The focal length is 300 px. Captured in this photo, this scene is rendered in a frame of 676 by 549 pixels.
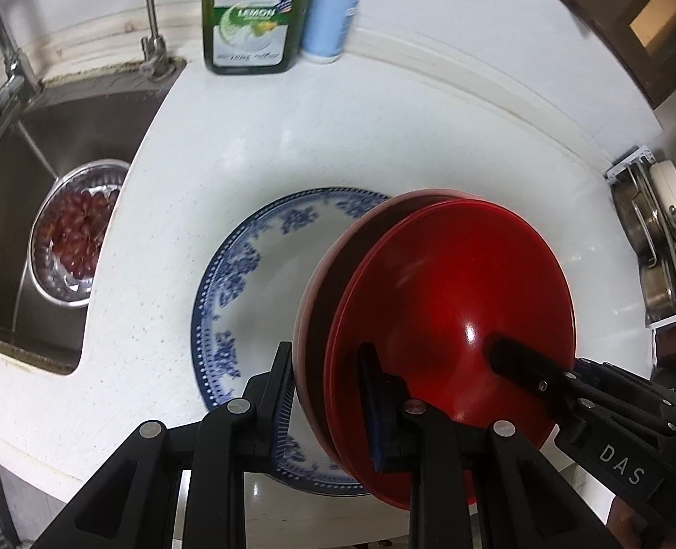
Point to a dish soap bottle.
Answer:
[252, 10]

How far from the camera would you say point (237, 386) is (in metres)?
0.163

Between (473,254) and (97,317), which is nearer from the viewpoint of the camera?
(473,254)

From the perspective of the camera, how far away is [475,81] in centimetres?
36.9

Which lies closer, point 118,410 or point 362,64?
point 118,410

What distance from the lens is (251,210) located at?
0.227 meters

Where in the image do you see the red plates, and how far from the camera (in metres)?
[451, 305], 0.147 metres

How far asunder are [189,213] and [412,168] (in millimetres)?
220

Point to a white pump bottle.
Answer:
(330, 15)

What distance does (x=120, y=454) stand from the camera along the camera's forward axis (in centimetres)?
4.8

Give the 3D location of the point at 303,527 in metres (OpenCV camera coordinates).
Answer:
(-0.023, 0.186, 0.158)

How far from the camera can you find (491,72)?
353 mm

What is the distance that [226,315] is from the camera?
17.5cm

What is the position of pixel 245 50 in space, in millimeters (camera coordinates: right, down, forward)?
(-96, -241, 241)

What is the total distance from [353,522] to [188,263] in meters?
0.235

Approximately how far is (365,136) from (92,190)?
17.05 inches

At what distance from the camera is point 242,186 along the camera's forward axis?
0.233 metres

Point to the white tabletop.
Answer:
(378, 140)

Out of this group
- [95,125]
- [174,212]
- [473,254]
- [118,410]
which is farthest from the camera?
[95,125]

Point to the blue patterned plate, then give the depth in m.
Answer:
(243,286), 0.185 m

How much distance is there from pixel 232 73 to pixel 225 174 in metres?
0.154

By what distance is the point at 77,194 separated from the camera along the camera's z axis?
0.980ft
